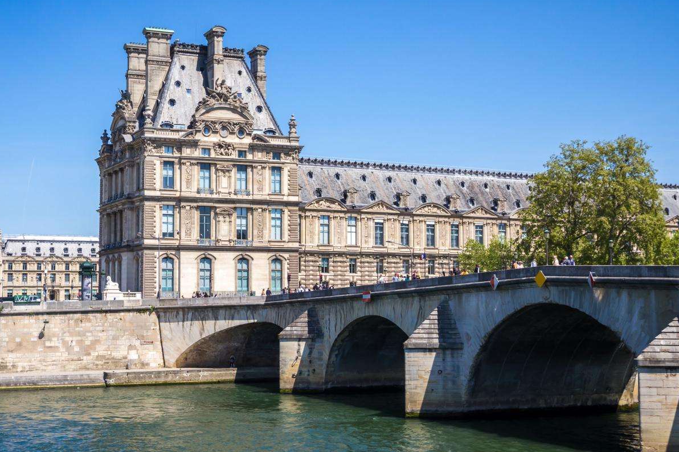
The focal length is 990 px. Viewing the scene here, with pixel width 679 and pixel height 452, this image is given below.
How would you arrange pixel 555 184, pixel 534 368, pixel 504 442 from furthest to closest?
pixel 555 184
pixel 534 368
pixel 504 442

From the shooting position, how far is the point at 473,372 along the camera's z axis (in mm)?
50050

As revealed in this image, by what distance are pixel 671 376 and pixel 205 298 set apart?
44435 mm

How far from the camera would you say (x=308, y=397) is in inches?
2438

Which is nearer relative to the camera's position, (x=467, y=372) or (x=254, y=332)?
(x=467, y=372)

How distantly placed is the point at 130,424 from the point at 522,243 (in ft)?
127

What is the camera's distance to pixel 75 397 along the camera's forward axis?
61.5 m

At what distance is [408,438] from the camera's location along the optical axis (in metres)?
44.9

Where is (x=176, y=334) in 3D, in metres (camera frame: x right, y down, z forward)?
(-12.32, 8.19, 74.69)

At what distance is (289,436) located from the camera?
152 feet

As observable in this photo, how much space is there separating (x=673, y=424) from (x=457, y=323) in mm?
16451

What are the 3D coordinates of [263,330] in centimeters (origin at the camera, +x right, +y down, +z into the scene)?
(-581, 798, 7572)

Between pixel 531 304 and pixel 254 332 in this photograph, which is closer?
pixel 531 304

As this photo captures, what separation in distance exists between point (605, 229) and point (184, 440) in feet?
130

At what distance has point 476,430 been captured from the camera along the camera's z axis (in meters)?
46.9

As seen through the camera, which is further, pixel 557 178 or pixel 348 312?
pixel 557 178

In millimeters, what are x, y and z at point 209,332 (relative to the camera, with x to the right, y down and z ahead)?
(-9625, 7935, 73566)

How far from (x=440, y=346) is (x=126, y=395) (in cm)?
2278

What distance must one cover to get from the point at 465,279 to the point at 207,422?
15.0 meters

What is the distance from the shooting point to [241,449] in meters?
43.0

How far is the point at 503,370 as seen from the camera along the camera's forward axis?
50933 millimetres

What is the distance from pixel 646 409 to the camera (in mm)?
35965

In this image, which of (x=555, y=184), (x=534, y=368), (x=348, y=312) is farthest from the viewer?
(x=555, y=184)
